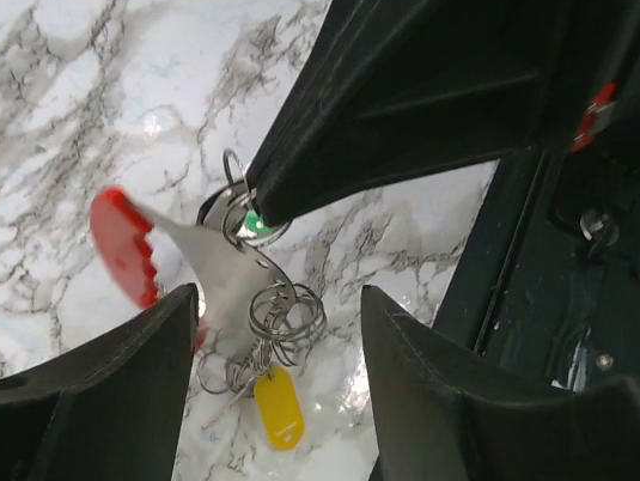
In the depth comparison of point (103, 159) and point (547, 50), the closer one is point (547, 50).
Looking at point (625, 50) and point (489, 311), the camera sits closer to point (625, 50).
Judging by eye, point (194, 424) is 10.0 inches from the camera.
